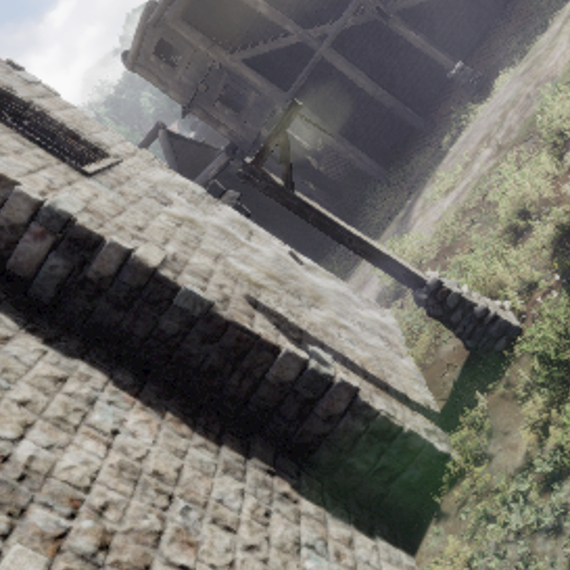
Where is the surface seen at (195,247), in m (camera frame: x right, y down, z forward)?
(-1.43, -0.67, 11.06)

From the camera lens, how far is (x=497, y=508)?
887 cm

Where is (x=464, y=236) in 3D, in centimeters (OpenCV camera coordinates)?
(410, -114, 1484)

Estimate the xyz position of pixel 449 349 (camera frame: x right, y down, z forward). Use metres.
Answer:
(3.07, 1.13, 12.33)

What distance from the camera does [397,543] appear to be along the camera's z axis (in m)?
9.69

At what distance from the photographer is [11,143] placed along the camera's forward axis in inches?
397

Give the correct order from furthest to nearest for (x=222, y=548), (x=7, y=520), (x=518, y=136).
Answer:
(x=518, y=136) > (x=222, y=548) > (x=7, y=520)

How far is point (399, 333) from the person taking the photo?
14379mm

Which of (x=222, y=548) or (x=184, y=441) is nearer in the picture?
(x=222, y=548)

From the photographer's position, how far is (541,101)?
603 inches

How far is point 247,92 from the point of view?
2413cm

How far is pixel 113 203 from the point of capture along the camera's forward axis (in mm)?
10507

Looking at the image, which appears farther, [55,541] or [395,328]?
[395,328]

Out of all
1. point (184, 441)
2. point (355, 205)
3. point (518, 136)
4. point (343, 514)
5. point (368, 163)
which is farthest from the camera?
point (355, 205)

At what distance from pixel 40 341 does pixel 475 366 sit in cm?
682

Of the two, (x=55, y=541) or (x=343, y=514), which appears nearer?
(x=55, y=541)

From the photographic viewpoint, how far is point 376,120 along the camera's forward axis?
25.9 meters

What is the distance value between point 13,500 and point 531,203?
10.4 metres

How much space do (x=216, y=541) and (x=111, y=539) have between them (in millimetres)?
1258

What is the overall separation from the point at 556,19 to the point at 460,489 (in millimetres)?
14595

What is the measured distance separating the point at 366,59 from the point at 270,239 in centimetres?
1356

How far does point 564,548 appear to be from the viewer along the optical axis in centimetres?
768

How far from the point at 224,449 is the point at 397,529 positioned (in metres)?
2.93
